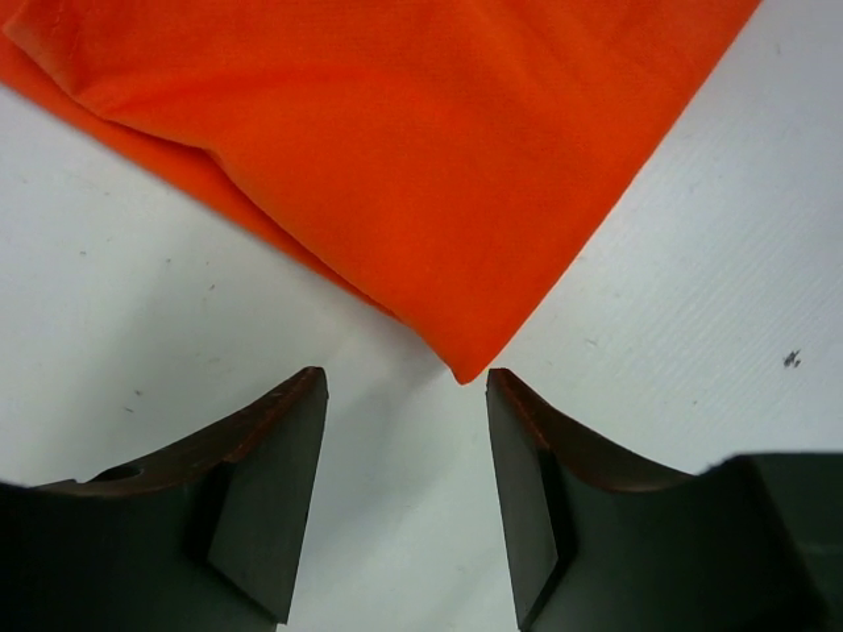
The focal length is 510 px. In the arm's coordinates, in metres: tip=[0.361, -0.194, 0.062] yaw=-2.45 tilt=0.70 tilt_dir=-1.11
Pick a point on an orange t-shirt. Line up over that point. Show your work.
Orange t-shirt: at (435, 150)
Where the gripper would land: (382, 330)
Error right in the image ~ 0.019 m
Error up in the image ~ 0.067 m
Image right, in the arm's axes = (cos(yaw), sin(yaw)) = (cos(-2.45), sin(-2.45)) = (-0.770, -0.638)
Image up, in the arm's axes = (-sin(yaw), cos(yaw)) = (0.638, -0.770)
Move = error right * image right + error up * image up = 0.019 * (-0.770, -0.638) + 0.067 * (0.638, -0.770) = (0.028, -0.064) m
Target = tip + move = (0.361, -0.194) + (0.028, -0.064) = (0.389, -0.258) m
Length of the move = sqrt(0.028**2 + (-0.064)**2) = 0.070 m
Lined up before moving (within 0.02 m)? 0.070 >= 0.02, so no
